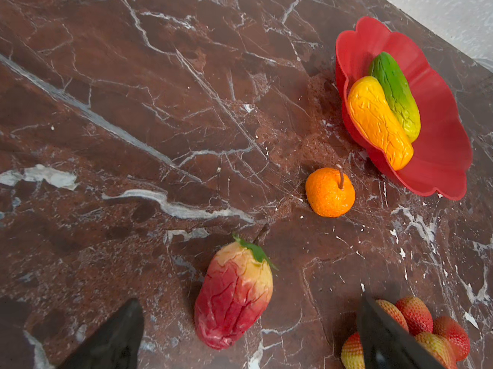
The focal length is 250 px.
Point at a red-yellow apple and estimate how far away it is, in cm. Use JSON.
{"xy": [233, 292], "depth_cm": 16.9}
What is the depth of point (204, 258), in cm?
21.0
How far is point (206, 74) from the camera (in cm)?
26.9
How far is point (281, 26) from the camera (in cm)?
35.1
